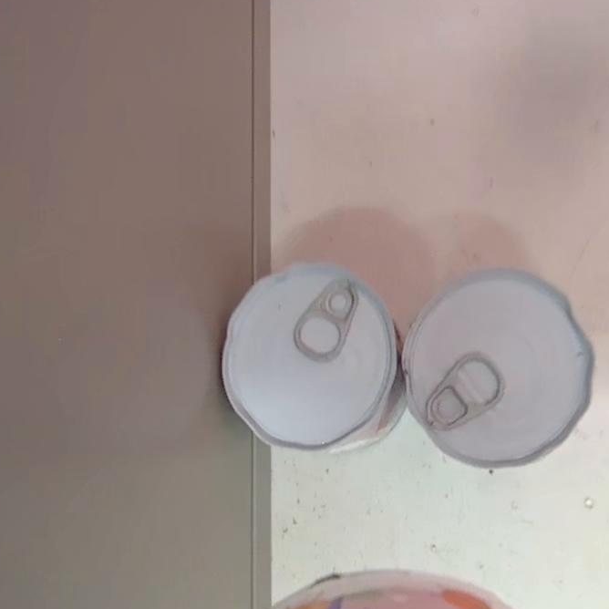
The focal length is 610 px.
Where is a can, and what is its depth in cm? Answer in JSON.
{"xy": [308, 363], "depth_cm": 25.6}
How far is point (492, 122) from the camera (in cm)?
31.8
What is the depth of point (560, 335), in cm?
24.1
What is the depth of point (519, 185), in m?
0.312
